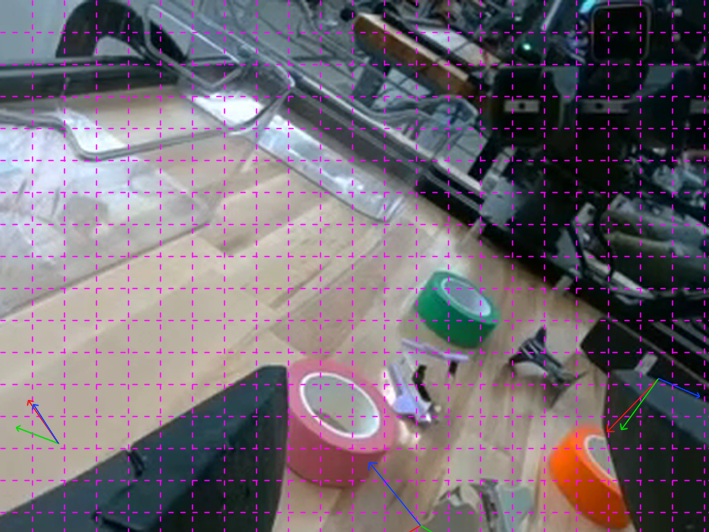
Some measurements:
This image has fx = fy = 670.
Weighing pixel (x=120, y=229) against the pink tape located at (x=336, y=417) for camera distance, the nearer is the pink tape located at (x=336, y=417).
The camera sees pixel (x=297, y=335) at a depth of 0.400 m.
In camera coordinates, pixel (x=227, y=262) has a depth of 0.430 m.
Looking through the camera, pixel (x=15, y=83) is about 0.474 m away.
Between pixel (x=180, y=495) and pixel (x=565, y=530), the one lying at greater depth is pixel (x=565, y=530).
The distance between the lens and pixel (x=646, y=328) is 0.715 m.
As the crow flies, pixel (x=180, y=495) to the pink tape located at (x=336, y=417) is 0.266 m.
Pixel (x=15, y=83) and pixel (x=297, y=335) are 0.269 m apart.
